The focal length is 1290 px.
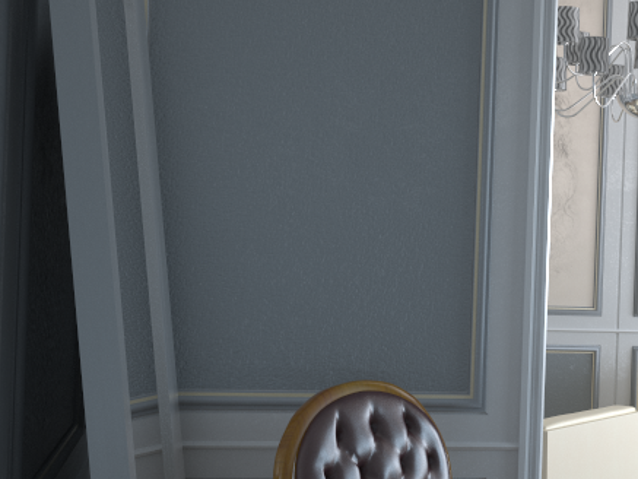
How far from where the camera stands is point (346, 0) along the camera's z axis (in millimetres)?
2921

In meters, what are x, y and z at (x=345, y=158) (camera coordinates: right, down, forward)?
(0.06, -0.18, 2.92)

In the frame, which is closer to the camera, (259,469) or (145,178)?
(145,178)

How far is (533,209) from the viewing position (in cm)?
295

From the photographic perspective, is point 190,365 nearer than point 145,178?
No

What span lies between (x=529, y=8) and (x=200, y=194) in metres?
0.86

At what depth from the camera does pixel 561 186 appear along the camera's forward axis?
6669 mm

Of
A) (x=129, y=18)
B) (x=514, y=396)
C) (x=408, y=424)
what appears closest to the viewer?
(x=129, y=18)

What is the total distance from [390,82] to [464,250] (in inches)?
16.5

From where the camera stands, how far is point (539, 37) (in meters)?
2.94

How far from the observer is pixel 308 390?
2.93 m

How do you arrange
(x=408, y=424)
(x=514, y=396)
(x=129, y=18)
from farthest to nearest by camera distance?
(x=514, y=396), (x=408, y=424), (x=129, y=18)

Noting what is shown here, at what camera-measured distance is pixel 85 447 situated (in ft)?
8.65

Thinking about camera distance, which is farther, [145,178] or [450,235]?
[450,235]

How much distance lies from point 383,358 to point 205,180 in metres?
0.56

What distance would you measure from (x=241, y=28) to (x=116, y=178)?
1141mm

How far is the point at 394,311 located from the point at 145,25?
829mm

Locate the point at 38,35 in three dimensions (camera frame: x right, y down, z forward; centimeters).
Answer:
(-37, -27, 177)

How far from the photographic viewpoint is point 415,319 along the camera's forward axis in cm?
294

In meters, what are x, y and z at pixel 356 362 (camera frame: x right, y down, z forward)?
(0.09, 0.28, 2.93)

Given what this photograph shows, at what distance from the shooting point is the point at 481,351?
2.94m

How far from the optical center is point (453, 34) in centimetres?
294

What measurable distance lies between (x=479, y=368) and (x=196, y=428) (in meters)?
0.65
